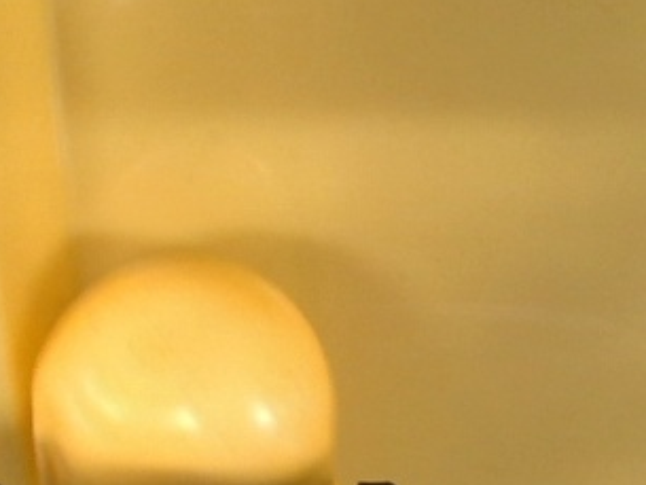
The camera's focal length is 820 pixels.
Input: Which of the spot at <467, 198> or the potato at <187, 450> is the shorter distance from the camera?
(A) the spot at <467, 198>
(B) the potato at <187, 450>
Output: B
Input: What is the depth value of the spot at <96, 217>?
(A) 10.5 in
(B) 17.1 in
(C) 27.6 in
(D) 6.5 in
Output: D
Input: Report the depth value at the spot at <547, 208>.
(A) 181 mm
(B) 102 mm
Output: A
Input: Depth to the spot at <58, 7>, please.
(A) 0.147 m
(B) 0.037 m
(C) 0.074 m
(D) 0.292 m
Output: A
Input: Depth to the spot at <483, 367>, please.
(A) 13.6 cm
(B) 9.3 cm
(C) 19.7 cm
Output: C
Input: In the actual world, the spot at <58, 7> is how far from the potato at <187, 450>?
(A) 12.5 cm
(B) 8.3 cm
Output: B
